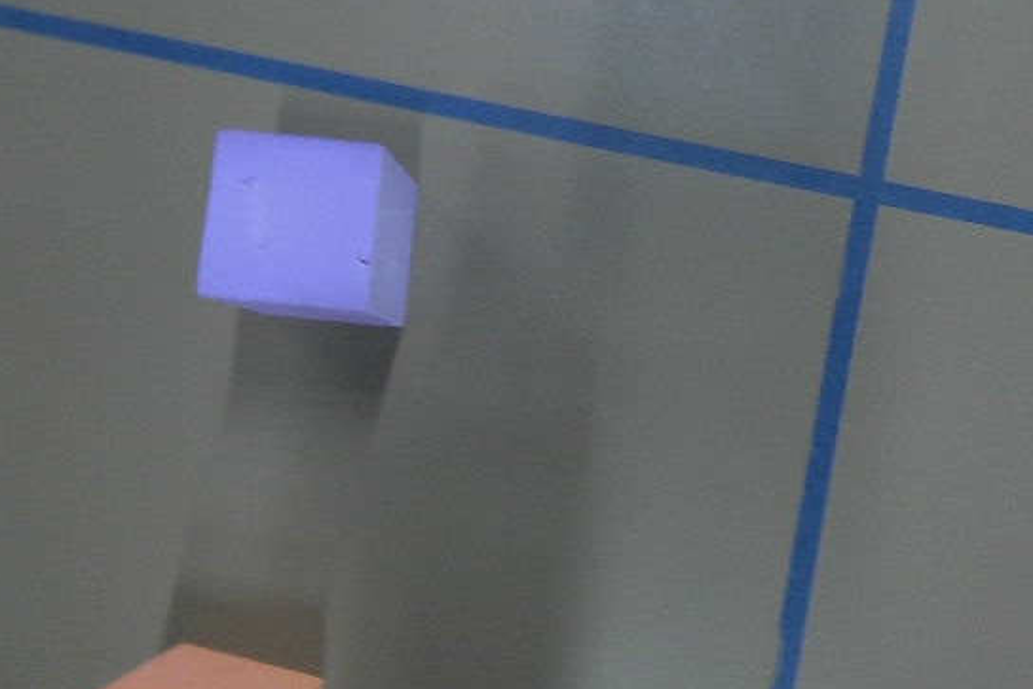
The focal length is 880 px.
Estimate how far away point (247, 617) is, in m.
0.354
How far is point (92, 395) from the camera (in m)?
0.366
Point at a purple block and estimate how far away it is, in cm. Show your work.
Position in the image: (310, 217)
Edges: (207, 215), (411, 239)
Size in pixels = √((411 - 207)² + (239 - 215)²) = 205 px
True size ≈ 7.7 cm
Distance from the camera = focal length × true size / size in pixels = 880 × 7.7 / 205 = 33.1 cm
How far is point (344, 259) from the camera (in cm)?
30.7
